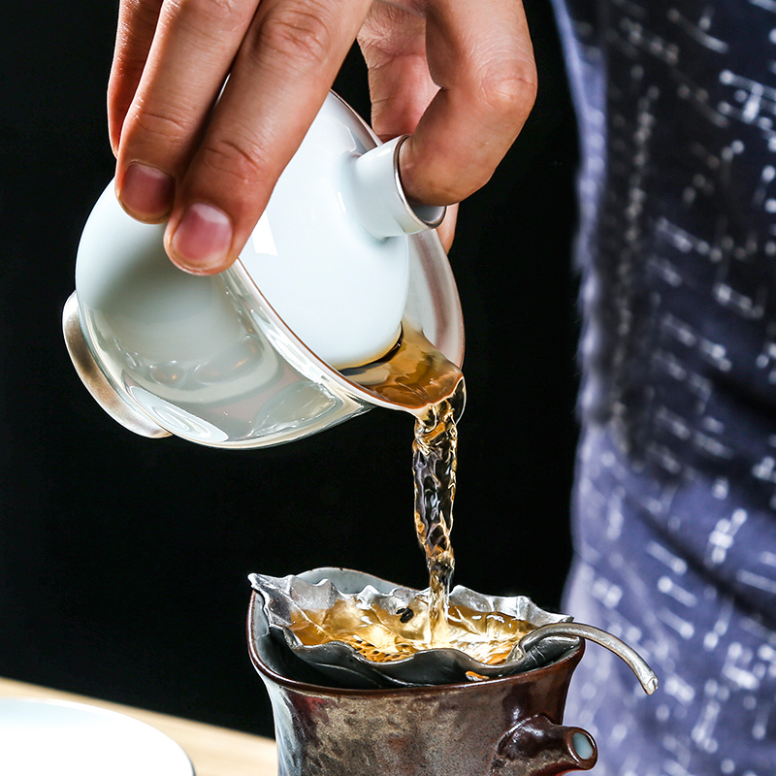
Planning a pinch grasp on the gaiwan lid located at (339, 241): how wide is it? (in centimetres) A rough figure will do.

6 cm

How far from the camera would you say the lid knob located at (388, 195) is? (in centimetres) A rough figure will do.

31 cm

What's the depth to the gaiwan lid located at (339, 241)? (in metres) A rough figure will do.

0.31 m

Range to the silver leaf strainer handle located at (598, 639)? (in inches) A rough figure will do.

12 in

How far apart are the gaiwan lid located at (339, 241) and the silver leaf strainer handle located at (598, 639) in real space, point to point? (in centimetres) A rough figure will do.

11 cm

